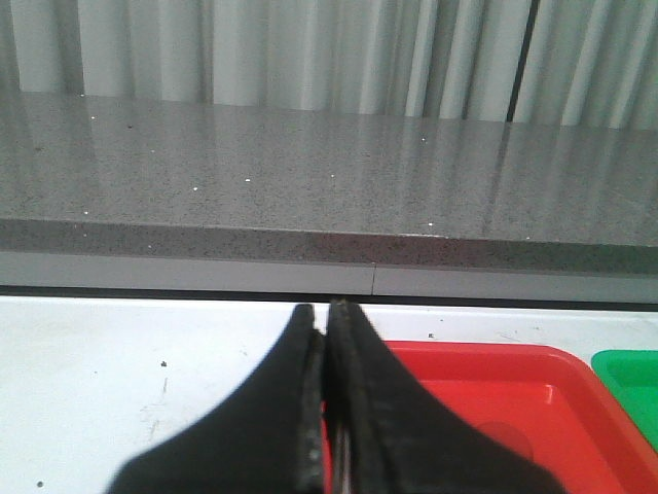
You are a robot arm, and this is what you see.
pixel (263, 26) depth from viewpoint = 1.096 metres
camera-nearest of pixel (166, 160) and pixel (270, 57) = pixel (166, 160)
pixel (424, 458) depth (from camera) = 0.062 metres
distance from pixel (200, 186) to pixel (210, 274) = 0.134 metres
